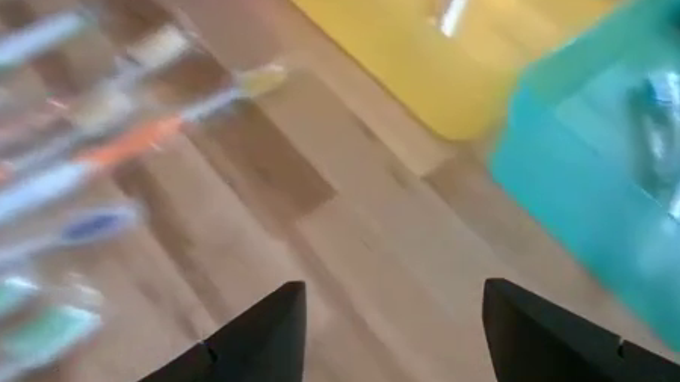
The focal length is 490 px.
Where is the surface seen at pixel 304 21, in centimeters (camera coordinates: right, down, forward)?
(-2.3, -11.2, 33.1)

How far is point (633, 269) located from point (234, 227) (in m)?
0.19

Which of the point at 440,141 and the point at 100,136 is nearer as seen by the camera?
the point at 100,136

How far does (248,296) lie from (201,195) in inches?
2.36

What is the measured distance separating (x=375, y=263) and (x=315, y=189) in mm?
51

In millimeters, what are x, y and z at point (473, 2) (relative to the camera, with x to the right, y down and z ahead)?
(99, -139, 363)

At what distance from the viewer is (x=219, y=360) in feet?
0.22

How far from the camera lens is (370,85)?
12.07 inches

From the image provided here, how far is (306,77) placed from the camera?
303 millimetres

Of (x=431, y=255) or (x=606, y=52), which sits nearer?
(x=431, y=255)

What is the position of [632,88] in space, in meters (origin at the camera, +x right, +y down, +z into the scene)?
(0.203, -0.071, 0.334)

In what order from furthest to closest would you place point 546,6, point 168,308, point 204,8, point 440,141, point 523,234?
point 546,6 → point 204,8 → point 440,141 → point 523,234 → point 168,308

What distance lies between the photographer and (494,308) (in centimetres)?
9.7

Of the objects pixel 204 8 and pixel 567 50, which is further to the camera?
pixel 204 8

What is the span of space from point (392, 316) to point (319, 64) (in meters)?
0.17

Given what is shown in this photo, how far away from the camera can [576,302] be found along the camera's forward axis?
241 mm

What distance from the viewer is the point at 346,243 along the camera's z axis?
0.804 feet

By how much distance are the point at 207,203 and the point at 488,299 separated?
0.585 feet

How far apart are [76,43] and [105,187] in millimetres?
107

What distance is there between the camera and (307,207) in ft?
0.83

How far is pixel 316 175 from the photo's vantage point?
0.870 feet

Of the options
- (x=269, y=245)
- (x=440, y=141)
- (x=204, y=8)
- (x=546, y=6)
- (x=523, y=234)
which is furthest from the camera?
(x=546, y=6)

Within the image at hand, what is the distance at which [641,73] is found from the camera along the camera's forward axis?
344 mm
